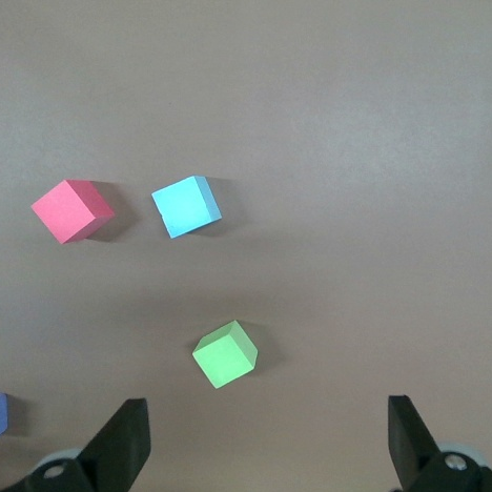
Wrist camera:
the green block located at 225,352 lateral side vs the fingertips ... left
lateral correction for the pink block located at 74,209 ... left
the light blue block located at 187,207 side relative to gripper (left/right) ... left
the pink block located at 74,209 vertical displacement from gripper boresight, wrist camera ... 2.9 inches up
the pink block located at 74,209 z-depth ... 19.8 inches
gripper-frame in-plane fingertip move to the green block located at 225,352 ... 3.1 inches left, then 4.4 inches down
